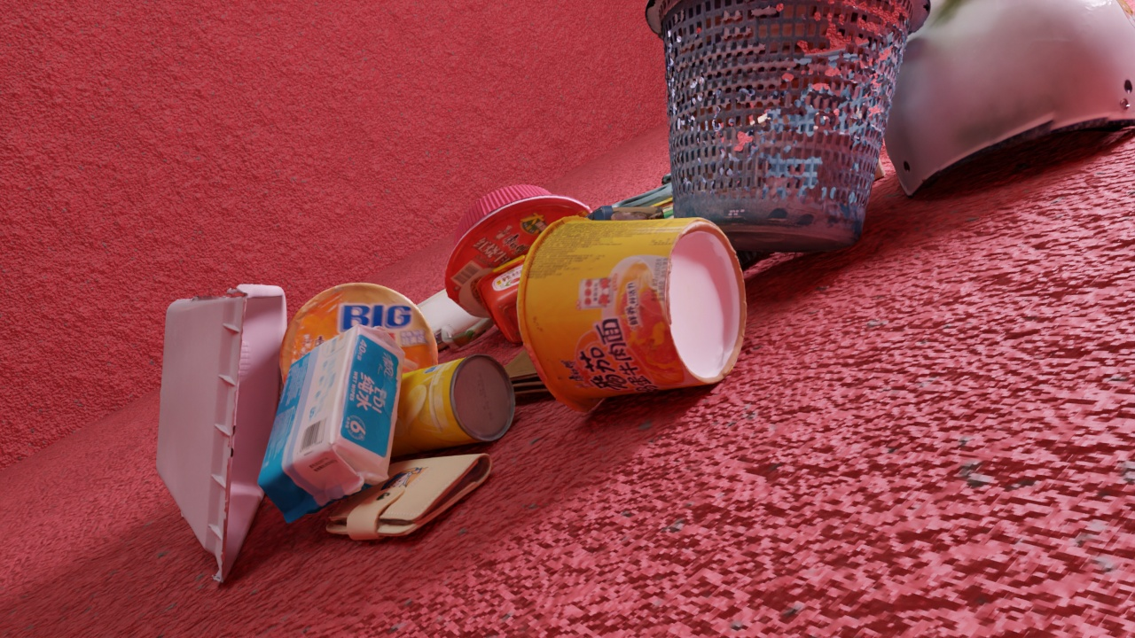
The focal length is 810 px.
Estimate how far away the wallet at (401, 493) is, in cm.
57.7
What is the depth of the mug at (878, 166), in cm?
88.7
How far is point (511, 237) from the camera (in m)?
0.920
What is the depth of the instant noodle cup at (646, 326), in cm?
56.2
